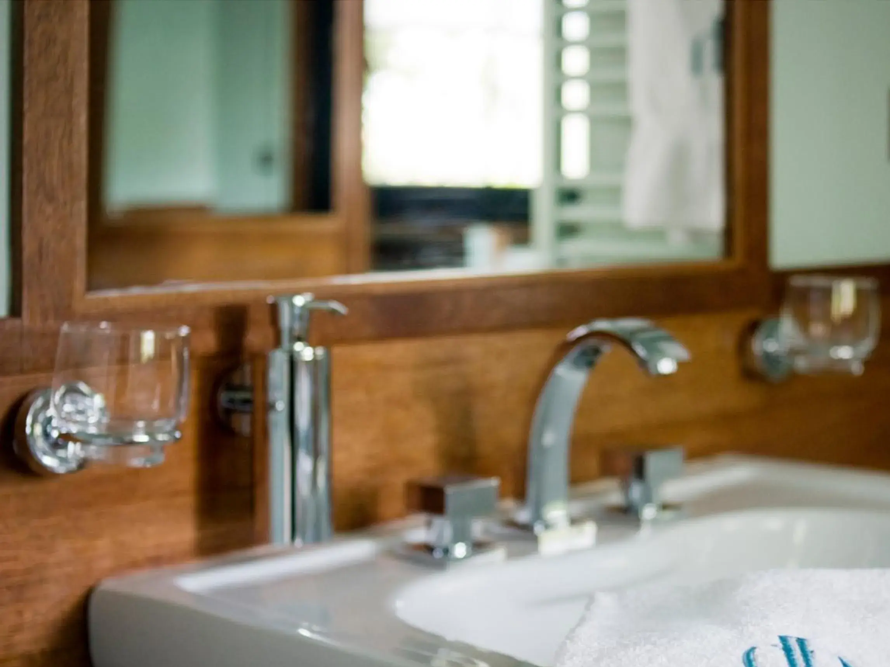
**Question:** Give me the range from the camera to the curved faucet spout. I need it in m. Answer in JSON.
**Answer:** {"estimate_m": 1.69}

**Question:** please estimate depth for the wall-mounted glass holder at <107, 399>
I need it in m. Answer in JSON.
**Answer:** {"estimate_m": 1.47}

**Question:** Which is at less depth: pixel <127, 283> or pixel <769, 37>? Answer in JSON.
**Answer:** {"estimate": "pixel <127, 283>"}

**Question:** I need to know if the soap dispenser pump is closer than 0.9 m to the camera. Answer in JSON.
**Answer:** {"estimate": false}

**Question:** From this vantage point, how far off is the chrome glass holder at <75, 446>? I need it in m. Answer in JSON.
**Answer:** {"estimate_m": 1.47}

